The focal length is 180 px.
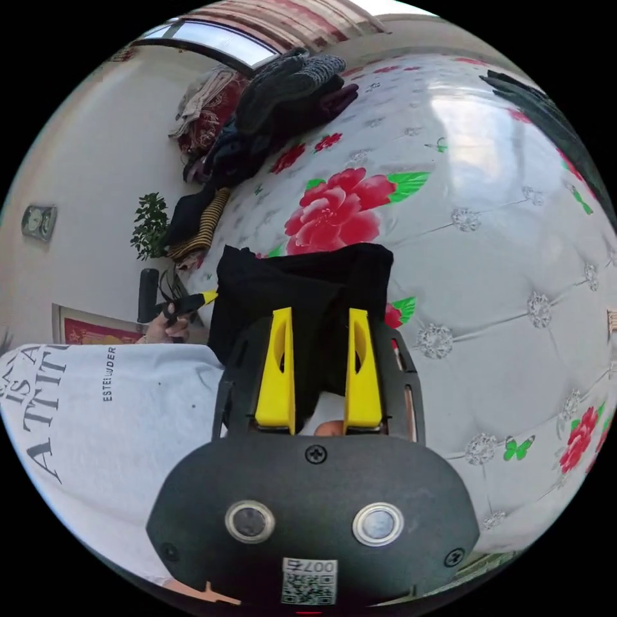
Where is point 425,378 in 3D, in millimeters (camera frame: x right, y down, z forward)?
(160, 86, 211)

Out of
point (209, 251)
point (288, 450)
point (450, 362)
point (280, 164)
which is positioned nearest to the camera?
point (288, 450)

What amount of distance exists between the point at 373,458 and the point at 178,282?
219.0 centimetres

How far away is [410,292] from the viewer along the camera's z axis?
0.813ft

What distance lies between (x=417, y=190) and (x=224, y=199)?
1.20 metres

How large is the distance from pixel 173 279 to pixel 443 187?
7.310 feet

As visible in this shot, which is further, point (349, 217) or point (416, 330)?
point (349, 217)

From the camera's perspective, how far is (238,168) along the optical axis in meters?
0.86

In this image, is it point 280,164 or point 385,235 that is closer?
point 385,235

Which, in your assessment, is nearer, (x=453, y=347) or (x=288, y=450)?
(x=288, y=450)

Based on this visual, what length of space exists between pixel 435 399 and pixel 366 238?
0.29 m

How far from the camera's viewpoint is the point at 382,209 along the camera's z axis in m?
0.30

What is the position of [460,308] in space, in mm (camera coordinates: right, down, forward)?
(208, -11, 198)

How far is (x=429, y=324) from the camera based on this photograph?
223 millimetres

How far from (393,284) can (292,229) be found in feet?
1.09

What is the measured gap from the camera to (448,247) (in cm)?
21.8

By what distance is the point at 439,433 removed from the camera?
178 millimetres

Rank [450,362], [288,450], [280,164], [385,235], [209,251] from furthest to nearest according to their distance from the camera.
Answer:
[209,251], [280,164], [385,235], [450,362], [288,450]

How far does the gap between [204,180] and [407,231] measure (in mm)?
2192

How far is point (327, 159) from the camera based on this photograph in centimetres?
44.8

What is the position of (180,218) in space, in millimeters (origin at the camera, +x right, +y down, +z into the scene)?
(-791, -601, 837)

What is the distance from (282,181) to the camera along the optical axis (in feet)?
1.93

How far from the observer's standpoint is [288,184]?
550 millimetres
